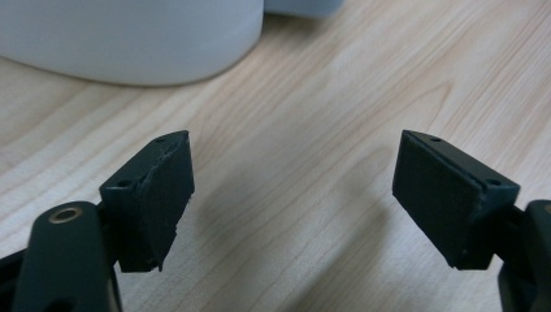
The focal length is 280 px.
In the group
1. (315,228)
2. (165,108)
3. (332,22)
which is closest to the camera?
(315,228)

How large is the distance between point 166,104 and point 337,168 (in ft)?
0.264

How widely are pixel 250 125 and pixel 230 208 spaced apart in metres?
0.038

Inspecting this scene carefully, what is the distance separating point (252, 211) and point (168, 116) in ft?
0.188

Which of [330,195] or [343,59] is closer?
[330,195]

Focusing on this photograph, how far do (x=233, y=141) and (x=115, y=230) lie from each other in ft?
0.206

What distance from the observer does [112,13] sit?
95 millimetres

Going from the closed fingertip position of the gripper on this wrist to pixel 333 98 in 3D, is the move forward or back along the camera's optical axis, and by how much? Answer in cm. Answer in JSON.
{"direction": "forward", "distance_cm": 2.0}

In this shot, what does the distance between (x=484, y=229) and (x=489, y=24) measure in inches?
5.59

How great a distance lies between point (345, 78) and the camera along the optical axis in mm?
136

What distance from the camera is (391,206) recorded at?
110mm

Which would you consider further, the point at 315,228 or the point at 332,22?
the point at 332,22

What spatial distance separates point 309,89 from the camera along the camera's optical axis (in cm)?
13.3

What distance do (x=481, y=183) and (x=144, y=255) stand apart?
83mm

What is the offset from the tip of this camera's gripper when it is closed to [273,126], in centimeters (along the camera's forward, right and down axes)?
(1.2, -1.1, -1.5)

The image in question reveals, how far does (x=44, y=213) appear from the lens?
0.064 m

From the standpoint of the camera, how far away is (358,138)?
12.3cm

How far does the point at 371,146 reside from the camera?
0.398 feet

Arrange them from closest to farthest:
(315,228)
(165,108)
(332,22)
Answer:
(315,228) → (165,108) → (332,22)

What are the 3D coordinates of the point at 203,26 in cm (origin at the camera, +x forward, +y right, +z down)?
(10.7, -2.8, -5.0)

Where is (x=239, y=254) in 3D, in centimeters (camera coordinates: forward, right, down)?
(10.2, -1.3, 3.5)

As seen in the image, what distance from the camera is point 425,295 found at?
0.097 metres

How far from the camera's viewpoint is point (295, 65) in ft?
0.455

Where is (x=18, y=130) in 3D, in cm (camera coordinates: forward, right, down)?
(12.0, -11.0, -1.1)

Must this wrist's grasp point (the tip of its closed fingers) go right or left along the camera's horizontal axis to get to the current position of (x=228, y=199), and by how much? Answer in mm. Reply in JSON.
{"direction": "left", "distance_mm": 28}

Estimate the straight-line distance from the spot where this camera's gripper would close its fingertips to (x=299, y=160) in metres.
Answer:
0.006
